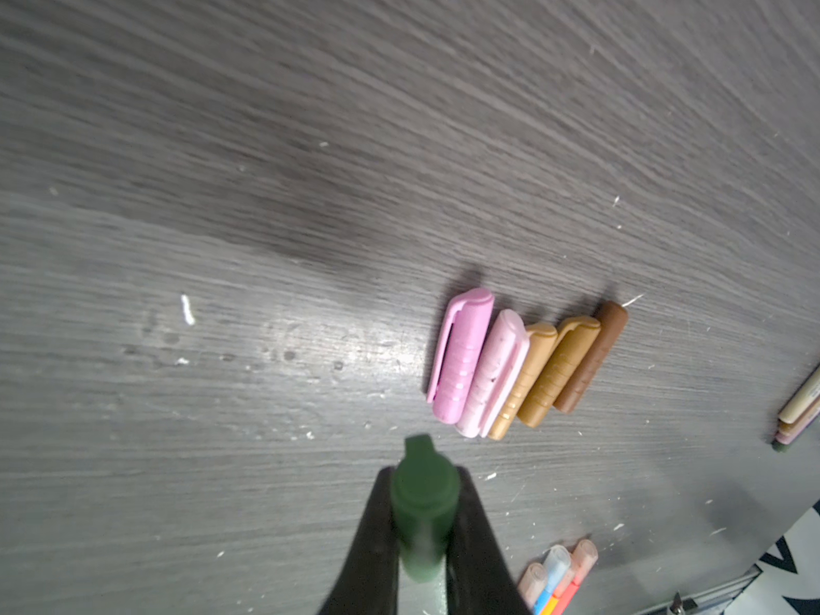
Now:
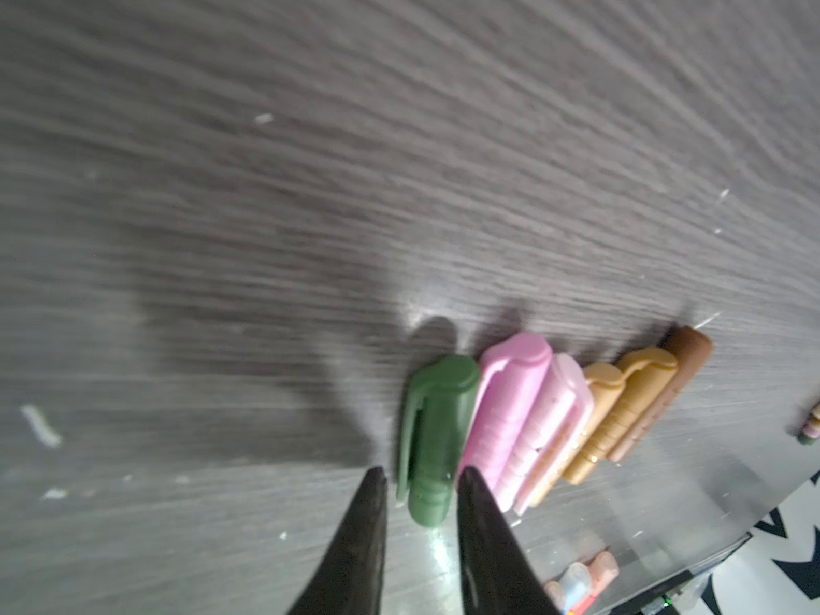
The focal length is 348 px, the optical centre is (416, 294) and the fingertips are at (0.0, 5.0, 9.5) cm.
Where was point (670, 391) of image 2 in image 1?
[600, 350]
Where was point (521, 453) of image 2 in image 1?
[480, 382]
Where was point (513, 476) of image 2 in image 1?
[476, 403]
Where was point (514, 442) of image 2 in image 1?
[473, 370]
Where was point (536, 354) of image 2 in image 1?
[483, 297]
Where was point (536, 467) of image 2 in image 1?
[492, 396]
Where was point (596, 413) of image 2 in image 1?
[536, 356]
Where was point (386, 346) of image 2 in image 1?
[384, 287]
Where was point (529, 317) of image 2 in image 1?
[481, 278]
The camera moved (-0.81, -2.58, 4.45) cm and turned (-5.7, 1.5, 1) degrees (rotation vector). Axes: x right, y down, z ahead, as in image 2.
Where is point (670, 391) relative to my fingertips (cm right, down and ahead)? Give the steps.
In image 1: (600, 350)
Lens distortion: small
Corrected for the turn = (600, 350) rotated by (5.7, -1.5, -1) degrees = (587, 311)
Parallax in x = 587 - 670 = -83 px
Pixels from centre = 587 - 416 = 171 px
Depth = (focal length * move right - pixels from centre * move ahead) / parallax = (348 * (-0.81) - 171 * 4.45) / (-83) = (-281.88 - 760.95) / (-83) = -1042.83 / (-83) = 12.6 cm
Right of the camera ≈ 9.2 cm
Down from the camera ≈ 3.3 cm
Offset = (right, down, depth) - fingertips = (9.2, 3.3, 12.6) - (0.0, 5.0, 9.5) = (9.2, -1.7, 3.1) cm
Would the fingertips close on that exact spot? no
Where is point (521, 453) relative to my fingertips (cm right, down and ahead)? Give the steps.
In image 1: (480, 382)
Lens distortion: small
Corrected for the turn = (480, 382) rotated by (5.7, -1.5, -1) degrees = (471, 345)
Parallax in y = 345 - 453 = -108 px
Pixels from centre = 345 - 294 = 51 px
Depth = (focal length * move down - pixels from centre * move ahead) / parallax = (348 * (-2.58) - 51 * 4.45) / (-108) = (-897.84 - 226.95) / (-108) = -1124.79 / (-108) = 10.4 cm
Right of the camera ≈ 3.1 cm
Down from the camera ≈ 4.5 cm
Offset = (right, down, depth) - fingertips = (3.1, 4.5, 10.4) - (0.0, 5.0, 9.5) = (3.1, -0.5, 0.9) cm
Would the fingertips close on that exact spot? maybe
